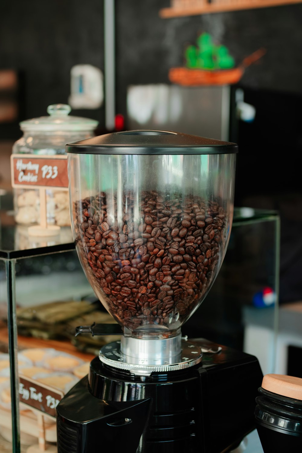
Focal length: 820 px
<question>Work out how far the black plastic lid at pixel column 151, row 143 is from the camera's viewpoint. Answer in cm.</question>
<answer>109 centimeters.</answer>
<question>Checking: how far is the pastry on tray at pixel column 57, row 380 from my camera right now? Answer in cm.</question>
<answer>131 centimeters.</answer>
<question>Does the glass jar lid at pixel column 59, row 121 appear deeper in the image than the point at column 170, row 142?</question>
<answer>Yes.</answer>
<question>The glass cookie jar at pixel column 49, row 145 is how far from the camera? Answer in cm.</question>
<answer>143 centimeters.</answer>
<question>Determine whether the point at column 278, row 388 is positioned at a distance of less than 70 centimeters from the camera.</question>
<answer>No.</answer>
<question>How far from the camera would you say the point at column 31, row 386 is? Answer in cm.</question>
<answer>127 centimeters.</answer>
